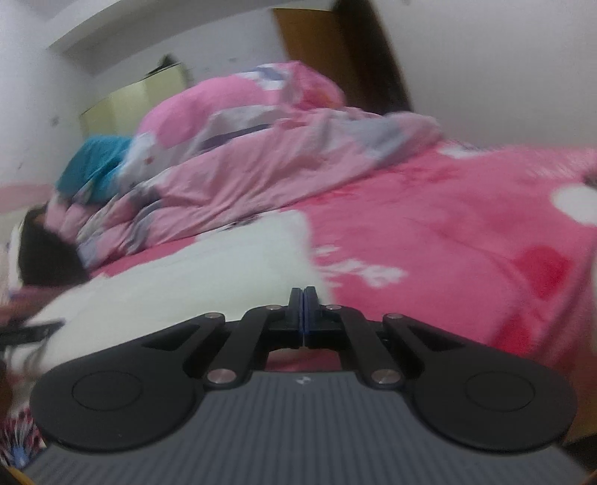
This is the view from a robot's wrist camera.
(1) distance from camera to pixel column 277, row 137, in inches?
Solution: 26.7 in
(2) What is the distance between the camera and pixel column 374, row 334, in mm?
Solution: 77 mm
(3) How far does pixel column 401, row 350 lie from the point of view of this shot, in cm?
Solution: 7.3 cm
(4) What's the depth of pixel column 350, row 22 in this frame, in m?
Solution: 2.029 m
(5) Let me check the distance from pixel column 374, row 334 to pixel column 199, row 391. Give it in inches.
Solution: 2.0 in
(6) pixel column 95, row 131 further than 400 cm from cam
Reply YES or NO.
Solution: NO
